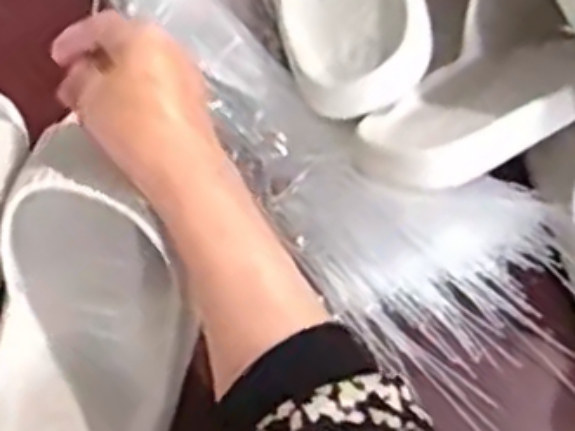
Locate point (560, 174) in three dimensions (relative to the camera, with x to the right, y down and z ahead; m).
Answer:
(0.162, -0.025, 0.604)

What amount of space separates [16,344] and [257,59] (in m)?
0.25

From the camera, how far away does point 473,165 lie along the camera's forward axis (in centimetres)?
53.2

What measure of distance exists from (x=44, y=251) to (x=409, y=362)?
8.75 inches

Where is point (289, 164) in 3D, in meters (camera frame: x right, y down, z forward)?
(0.000, -0.030, 0.586)

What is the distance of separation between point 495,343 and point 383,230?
87 mm

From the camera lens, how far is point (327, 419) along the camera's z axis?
386 millimetres

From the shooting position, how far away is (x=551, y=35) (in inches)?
26.14

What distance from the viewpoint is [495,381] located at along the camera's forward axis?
0.53 metres

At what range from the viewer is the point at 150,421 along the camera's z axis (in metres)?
0.47

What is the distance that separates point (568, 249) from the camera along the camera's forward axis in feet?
1.88

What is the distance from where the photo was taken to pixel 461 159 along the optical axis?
20.86 inches

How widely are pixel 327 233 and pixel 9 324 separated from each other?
0.593 feet

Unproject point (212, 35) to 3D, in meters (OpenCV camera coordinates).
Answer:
(-0.050, -0.119, 0.647)

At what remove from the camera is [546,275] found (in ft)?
1.87

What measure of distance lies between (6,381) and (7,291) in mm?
47

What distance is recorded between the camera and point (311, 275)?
0.55 meters

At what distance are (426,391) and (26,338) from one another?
0.21 meters
